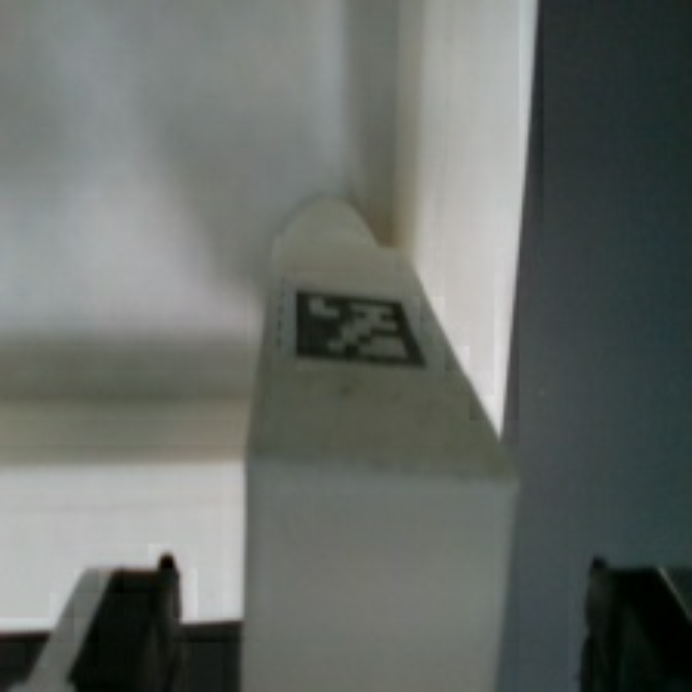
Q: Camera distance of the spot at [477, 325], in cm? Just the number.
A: 12.5
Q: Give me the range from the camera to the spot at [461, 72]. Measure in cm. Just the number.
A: 11.2
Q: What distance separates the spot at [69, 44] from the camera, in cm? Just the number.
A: 12.3
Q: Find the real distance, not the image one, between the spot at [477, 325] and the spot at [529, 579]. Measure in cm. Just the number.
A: 8.1
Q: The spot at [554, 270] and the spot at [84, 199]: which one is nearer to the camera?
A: spot at [84, 199]
